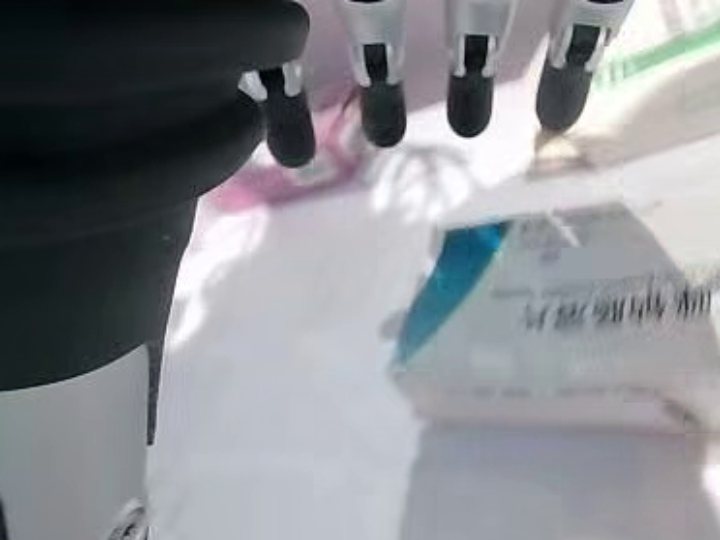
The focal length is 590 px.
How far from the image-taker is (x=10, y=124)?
43mm

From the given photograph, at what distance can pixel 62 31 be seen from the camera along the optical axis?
3.9 cm

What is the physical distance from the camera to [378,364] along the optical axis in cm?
20.5

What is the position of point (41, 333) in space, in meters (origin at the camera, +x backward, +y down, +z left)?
(-0.052, 0.005, 0.025)

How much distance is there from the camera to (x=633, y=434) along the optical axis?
13.9 cm

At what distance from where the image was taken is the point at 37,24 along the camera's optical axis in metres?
0.038

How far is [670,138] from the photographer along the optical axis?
0.580ft

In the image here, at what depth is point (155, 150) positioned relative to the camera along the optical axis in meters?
0.049

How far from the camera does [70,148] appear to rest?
0.045 m

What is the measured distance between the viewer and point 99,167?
46 mm
